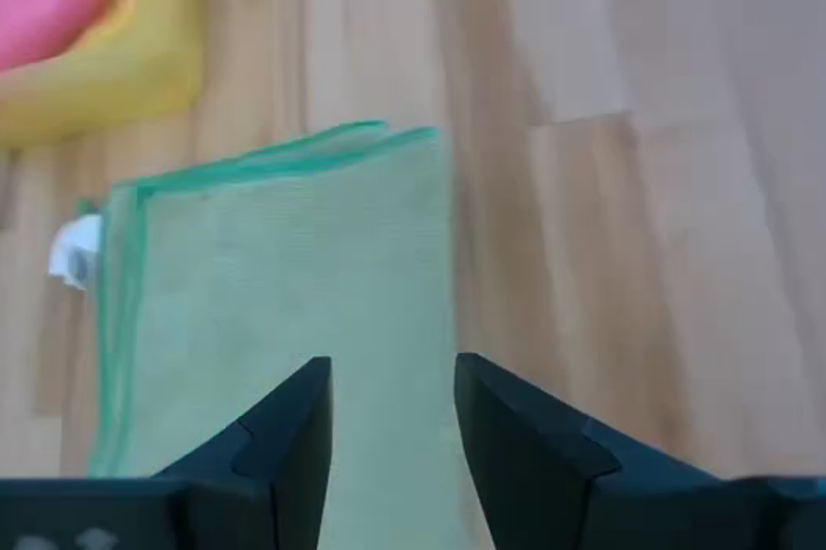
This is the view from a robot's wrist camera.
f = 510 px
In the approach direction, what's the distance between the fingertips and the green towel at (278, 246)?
0.161 metres in the pointing direction.
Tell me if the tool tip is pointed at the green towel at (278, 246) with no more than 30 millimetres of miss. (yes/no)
no
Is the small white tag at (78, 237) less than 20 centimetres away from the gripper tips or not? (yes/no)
no
